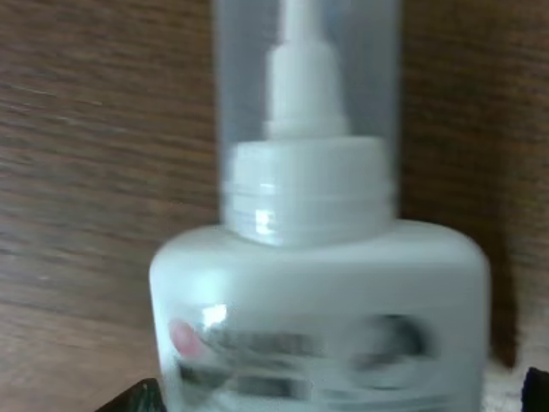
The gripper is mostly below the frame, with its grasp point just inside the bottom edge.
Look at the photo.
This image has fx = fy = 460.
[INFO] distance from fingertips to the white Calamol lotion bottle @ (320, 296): 0.03 m
